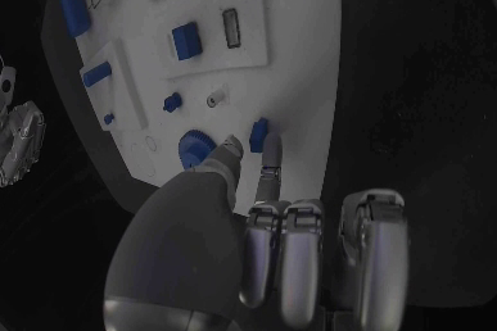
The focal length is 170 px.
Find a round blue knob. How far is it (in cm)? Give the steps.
Position in the image: (193, 148)
Endpoints: (181, 159), (206, 135)
Size in pixels = √((206 − 181)² + (159 − 135)²) = 35 px
Real size ≈ 4.0 cm
Distance = focal length × real size / size in pixels = 170 × 4.0 / 35 = 19.4 cm
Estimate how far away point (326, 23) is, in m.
0.087
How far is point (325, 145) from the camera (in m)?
0.137
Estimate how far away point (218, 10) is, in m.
0.104
